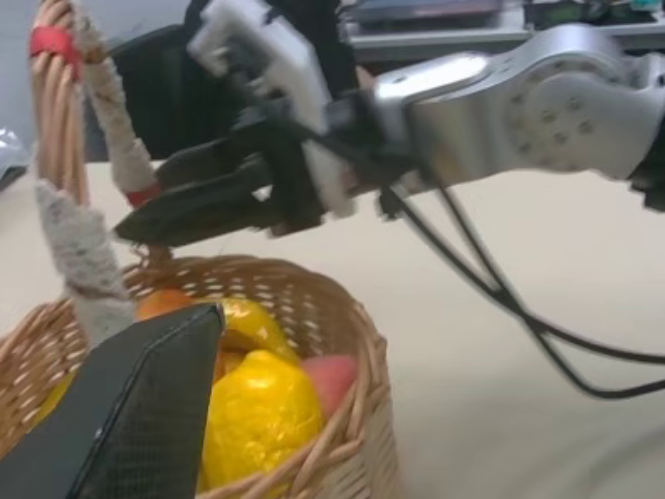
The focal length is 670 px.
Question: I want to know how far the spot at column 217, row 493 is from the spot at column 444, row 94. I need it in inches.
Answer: Straight line: 7.2 inches.

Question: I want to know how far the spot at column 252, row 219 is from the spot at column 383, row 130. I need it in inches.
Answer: Straight line: 2.9 inches.

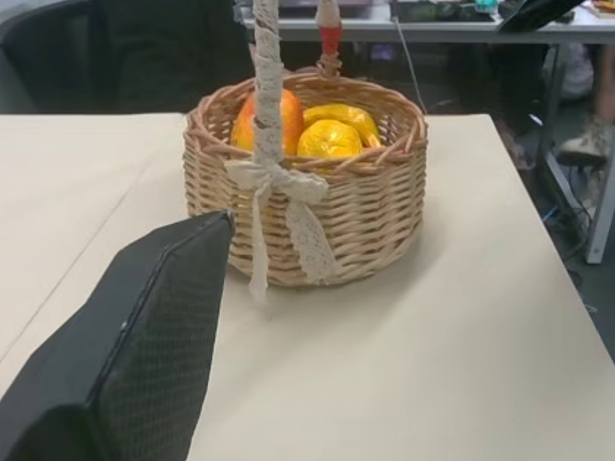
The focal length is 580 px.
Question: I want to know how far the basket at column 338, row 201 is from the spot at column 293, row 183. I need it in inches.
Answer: Straight line: 1.8 inches.

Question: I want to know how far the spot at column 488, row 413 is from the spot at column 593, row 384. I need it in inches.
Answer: Straight line: 2.8 inches.

